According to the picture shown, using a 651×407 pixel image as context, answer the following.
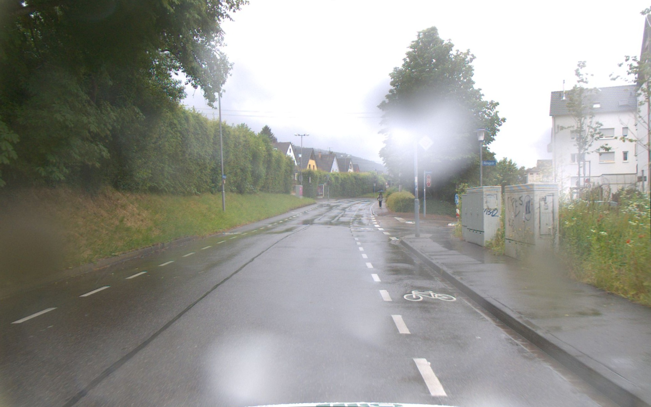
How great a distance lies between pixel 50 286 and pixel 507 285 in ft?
27.9

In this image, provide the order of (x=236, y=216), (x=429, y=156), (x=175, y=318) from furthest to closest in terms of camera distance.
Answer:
(x=429, y=156) → (x=236, y=216) → (x=175, y=318)

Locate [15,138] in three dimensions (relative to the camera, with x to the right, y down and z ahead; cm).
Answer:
(-621, -117, 1079)

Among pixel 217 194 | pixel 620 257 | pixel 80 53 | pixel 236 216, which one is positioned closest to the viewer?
pixel 620 257

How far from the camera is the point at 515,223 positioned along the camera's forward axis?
41.3 ft

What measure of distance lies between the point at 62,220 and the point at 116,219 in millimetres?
2995

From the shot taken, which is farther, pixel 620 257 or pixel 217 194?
pixel 217 194

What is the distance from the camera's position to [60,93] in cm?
1166

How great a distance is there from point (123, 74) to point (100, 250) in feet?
22.9

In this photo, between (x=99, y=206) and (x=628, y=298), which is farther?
(x=99, y=206)

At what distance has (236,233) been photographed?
94.4 ft

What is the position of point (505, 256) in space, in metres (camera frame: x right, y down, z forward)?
(4.24, 1.31, 13.30)

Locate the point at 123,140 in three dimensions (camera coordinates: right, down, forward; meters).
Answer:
(-7.04, -1.93, 18.62)

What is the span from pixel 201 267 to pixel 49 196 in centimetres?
662

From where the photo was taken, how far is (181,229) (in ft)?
65.4

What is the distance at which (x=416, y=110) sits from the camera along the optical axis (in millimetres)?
41684

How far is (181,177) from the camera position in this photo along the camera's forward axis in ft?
92.1

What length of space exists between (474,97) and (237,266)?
3916cm

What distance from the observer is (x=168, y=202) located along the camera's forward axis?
25.2 m

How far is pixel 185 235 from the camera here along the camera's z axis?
786 inches

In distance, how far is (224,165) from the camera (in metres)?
36.1

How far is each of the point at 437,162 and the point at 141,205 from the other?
31.7 metres
